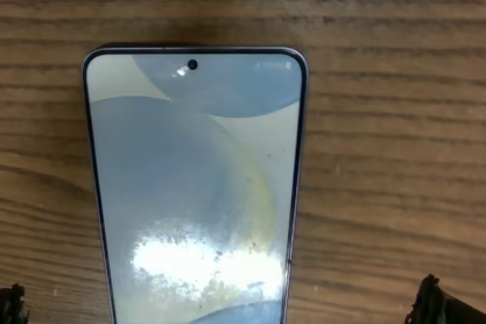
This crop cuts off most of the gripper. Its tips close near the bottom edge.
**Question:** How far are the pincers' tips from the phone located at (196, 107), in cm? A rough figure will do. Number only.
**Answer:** 7

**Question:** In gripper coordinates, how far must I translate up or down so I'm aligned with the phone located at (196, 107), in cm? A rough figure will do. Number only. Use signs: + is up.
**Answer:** 4

